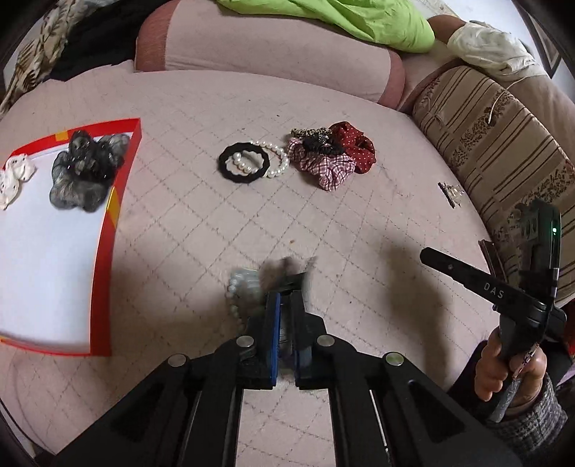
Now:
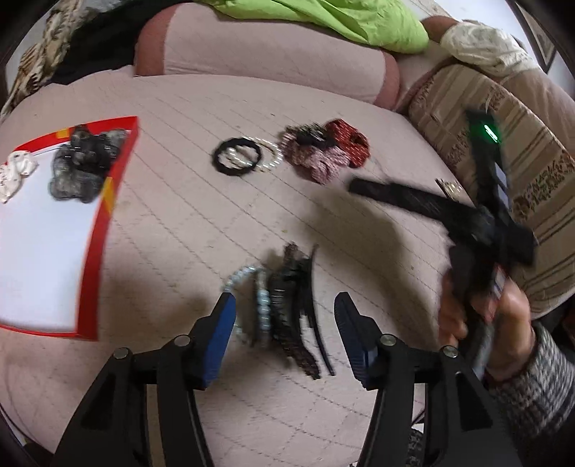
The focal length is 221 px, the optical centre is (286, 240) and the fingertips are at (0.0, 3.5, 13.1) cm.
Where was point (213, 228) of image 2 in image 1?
[220, 239]
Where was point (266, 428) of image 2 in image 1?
[276, 431]
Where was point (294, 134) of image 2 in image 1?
[301, 138]
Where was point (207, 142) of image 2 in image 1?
[212, 146]
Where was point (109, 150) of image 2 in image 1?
[111, 158]
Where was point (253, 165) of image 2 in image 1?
[259, 171]
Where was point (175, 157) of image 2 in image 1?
[179, 162]
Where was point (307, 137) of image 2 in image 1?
[314, 142]
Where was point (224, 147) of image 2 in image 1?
[230, 153]
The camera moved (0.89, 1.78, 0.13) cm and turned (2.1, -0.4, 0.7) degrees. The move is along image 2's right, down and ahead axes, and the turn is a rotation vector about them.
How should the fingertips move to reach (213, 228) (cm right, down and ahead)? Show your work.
Same point in image 1: (220, 239)
Lens distortion: small
Corrected for the turn = (220, 239) rotated by (-2.1, 0.4, -0.7) degrees = (222, 248)
Shift in y = 248 − 228 = 20 px
Pixels from centre = 248 − 240 = 8 px
Depth = (focal length × move down − pixels from centre × move ahead) ÷ shift = (221 × 1.78 − 8 × 0.13) ÷ 20 = (393.38 − 1.04) ÷ 20 = 392.34 ÷ 20 = 19.6 cm
Right of the camera ≈ -6.8 cm
Down from the camera ≈ -1.1 cm
Offset = (right, down, depth) − fingertips = (-6.8, -1.1, 19.6) − (0.0, 3.5, 13.1) = (-6.8, -4.6, 6.5) cm
Between the fingers? no
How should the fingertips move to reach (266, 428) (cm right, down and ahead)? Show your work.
Same point in image 1: (276, 431)
Lens distortion: too large to triangulate
Estimated depth ≈ 11.5 cm
Right of the camera ≈ -1.4 cm
Down from the camera ≈ 13.5 cm
Offset = (right, down, depth) − fingertips = (-1.4, 13.5, 11.5) − (0.0, 3.5, 13.1) = (-1.4, 10.0, -1.6) cm
Between the fingers? no
